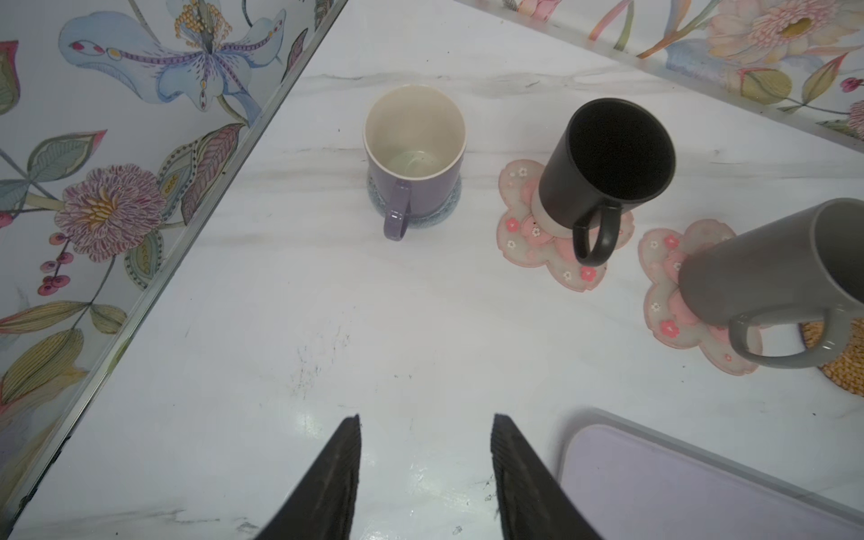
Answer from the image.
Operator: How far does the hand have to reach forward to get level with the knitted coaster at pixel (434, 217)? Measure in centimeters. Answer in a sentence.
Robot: Projected onto the approach axis, the distance from the fingertips to the knitted coaster at pixel (434, 217) comes to 24.6 centimeters.
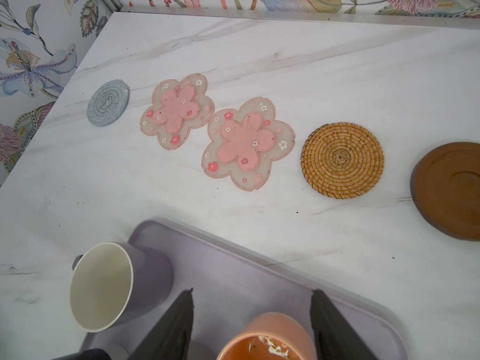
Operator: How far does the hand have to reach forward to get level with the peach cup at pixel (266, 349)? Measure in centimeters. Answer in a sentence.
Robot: Projected onto the approach axis, the distance from the fingertips to the peach cup at pixel (266, 349) comes to 8.0 centimeters.
